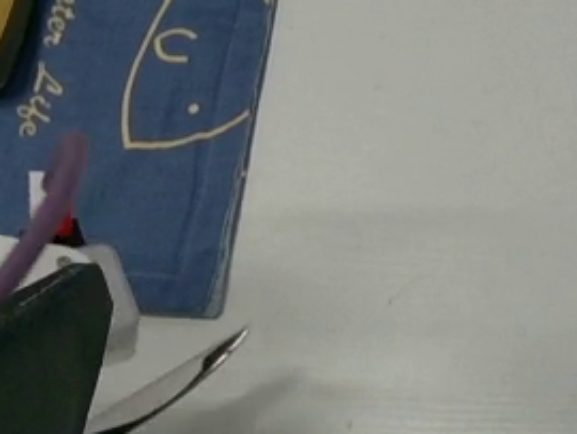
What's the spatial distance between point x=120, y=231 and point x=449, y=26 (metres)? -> 0.240 metres
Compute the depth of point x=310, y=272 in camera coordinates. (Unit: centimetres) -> 47.6 centimetres
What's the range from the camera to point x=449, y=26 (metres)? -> 0.523 metres
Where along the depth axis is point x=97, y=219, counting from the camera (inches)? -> 20.7 inches
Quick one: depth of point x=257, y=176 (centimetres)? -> 51.4 centimetres
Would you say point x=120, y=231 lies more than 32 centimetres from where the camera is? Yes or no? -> yes
